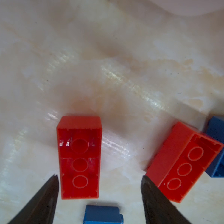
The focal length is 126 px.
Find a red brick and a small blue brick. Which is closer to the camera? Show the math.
Red brick: pixel (79, 157), depth ~ 9.6 cm
Small blue brick: pixel (102, 215), depth ~ 13.7 cm
Comparison: 9.6 < 13.7
Answer: red brick
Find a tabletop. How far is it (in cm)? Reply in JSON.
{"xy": [0, 77], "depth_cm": 9.5}
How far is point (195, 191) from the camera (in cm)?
14.9
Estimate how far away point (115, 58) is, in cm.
9.6
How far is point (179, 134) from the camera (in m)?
0.105
